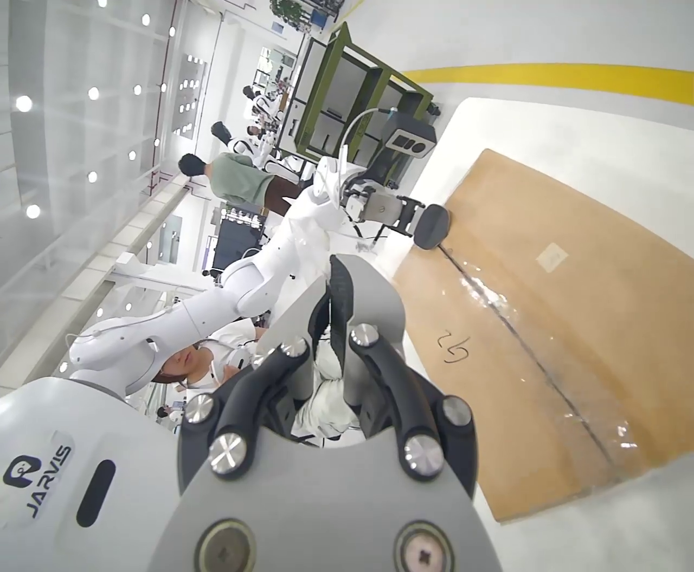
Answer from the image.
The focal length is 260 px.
**Question:** depth from camera for pixel 549,206
1: 61.9 cm 2: 12.6 cm 3: 36.4 cm 4: 21.4 cm
**Answer:** 4

**Question:** Taking depth into account, what's the distance between pixel 549,206 and pixel 176,140?
1: 1520.8 cm 2: 730.3 cm
**Answer:** 2

**Question:** Depth of pixel 574,170 from the viewer?
1: 56.3 cm 2: 33.8 cm
**Answer:** 2

**Question:** From the viewpoint of this shot, is pixel 231,519 under 2.8 cm away?
1: No 2: Yes
**Answer:** 1

**Question:** pixel 176,140 or pixel 483,33 nearer to camera
1: pixel 483,33 2: pixel 176,140
**Answer:** 1

**Question:** In terms of depth, which comes first from the camera: pixel 468,330 or pixel 536,344?
1: pixel 536,344 2: pixel 468,330
**Answer:** 1

**Question:** What is the Euclidean distance between pixel 468,330 and pixel 483,33?
1: 299.6 cm 2: 199.6 cm 3: 449.7 cm
**Answer:** 2

